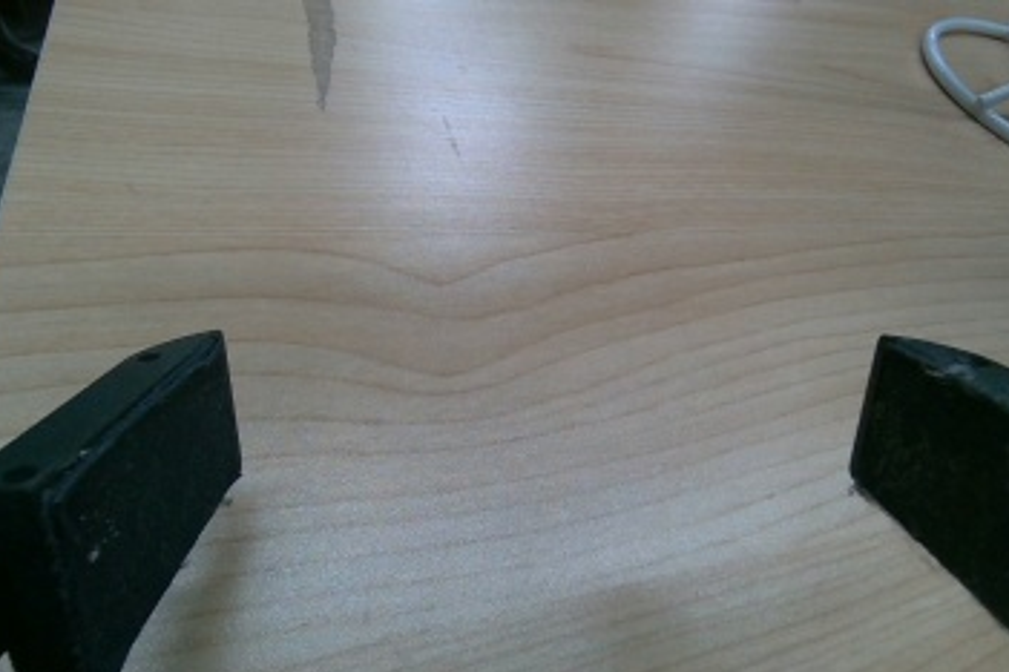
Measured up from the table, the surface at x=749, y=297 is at 0 cm.
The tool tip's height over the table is 2 cm.
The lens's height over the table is 11 cm.
